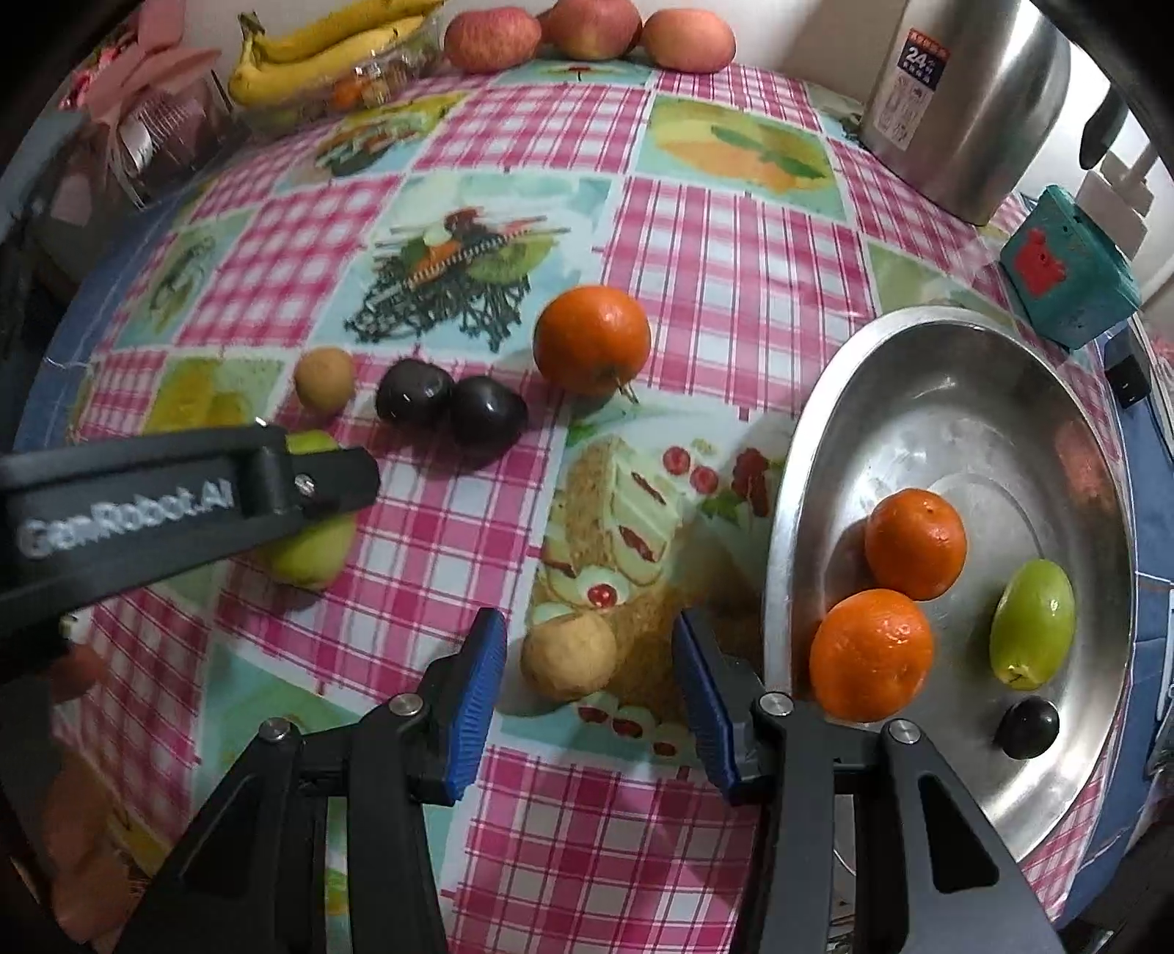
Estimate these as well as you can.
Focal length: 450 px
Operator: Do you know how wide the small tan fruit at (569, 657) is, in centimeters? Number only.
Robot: 2.6
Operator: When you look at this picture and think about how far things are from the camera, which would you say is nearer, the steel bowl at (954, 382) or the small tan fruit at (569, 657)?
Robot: small tan fruit
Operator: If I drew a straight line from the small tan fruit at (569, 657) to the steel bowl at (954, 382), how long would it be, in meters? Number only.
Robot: 0.187
